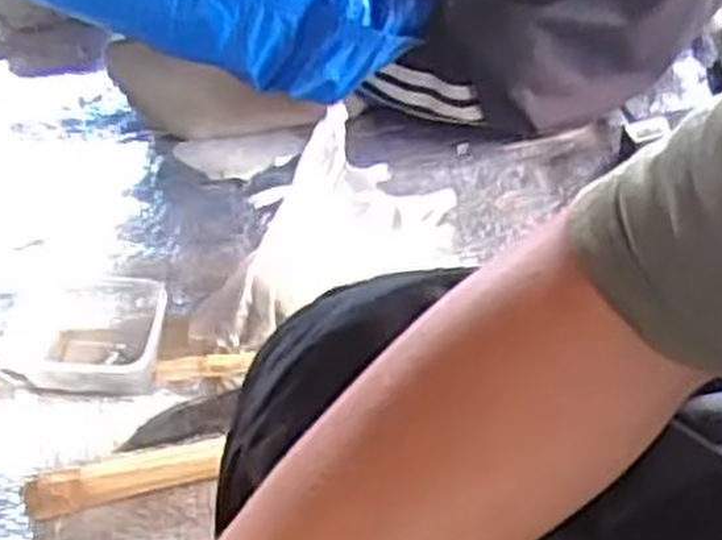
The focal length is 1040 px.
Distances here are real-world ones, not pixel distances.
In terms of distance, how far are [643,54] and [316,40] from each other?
0.852 feet

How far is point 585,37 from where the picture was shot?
2.643 ft

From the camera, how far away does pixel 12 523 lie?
64.2 centimetres

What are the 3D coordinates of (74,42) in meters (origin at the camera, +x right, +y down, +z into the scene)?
(-0.284, -0.226, 1.019)

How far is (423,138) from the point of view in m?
0.89

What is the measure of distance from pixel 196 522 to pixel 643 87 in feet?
1.68

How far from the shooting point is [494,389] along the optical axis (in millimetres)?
346

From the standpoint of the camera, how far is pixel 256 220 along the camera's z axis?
83.7 cm

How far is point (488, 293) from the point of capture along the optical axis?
0.36m

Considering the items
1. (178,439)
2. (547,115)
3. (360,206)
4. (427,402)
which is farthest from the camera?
(547,115)

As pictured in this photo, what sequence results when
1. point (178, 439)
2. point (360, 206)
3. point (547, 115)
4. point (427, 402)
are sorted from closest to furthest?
point (427, 402) → point (178, 439) → point (360, 206) → point (547, 115)

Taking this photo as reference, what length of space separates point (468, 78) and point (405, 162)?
3.45 inches

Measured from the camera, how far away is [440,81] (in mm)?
841

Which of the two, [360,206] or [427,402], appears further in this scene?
[360,206]

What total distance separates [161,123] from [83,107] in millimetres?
93

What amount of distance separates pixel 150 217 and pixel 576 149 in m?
0.35

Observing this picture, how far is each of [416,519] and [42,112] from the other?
728 mm

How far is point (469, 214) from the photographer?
32.25 inches

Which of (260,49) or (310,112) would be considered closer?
(260,49)

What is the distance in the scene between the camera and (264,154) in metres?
0.89

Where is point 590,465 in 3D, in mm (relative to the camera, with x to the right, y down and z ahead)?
(77, 66, 359)

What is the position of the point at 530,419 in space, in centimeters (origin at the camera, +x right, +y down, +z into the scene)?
(5.5, 4.9, 34.7)

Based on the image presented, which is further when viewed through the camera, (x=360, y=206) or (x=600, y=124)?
(x=600, y=124)
